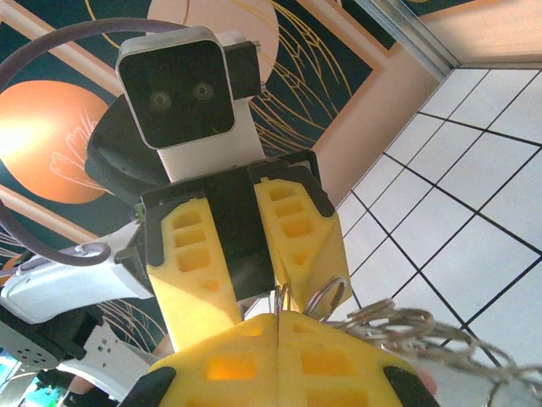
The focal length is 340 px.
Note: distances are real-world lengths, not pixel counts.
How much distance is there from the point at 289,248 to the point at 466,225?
0.378 meters

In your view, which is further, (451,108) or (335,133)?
(335,133)

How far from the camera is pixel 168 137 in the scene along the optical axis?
0.157 m

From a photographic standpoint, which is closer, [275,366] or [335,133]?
[275,366]

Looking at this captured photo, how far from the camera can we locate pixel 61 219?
759mm

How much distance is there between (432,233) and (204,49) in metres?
0.409

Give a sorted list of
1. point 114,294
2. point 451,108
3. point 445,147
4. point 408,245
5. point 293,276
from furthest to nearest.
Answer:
point 451,108 → point 445,147 → point 408,245 → point 114,294 → point 293,276

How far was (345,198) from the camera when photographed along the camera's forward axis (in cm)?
71.4

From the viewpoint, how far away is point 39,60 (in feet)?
2.073

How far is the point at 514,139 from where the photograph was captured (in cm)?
41.8

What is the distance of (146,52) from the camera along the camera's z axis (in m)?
0.132

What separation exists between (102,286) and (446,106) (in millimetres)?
595

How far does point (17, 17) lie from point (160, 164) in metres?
0.631

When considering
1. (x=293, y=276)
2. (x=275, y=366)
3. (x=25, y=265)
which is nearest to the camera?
(x=275, y=366)

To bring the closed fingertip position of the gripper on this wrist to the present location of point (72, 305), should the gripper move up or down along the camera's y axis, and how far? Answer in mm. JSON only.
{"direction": "down", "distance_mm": 69}

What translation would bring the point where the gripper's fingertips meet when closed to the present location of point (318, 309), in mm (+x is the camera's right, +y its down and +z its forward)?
(13, -3, 11)

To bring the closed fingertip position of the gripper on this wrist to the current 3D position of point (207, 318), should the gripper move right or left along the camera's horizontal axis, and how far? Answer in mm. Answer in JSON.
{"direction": "left", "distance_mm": 21}

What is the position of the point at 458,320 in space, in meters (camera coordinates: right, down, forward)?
(0.198, 0.120, 0.349)

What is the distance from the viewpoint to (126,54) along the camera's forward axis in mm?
131

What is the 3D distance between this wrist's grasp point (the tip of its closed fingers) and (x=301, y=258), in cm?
2.6

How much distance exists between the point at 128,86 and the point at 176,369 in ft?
0.387

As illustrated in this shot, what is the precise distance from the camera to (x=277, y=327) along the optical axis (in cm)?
7.9

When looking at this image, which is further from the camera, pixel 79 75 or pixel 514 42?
pixel 79 75

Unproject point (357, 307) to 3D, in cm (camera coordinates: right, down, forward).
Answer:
(12.9, 14.8, 49.4)

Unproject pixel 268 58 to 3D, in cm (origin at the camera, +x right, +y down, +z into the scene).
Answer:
(-0.5, -29.5, 66.1)

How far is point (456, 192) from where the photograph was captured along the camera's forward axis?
45.3 centimetres

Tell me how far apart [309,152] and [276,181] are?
1.80 inches
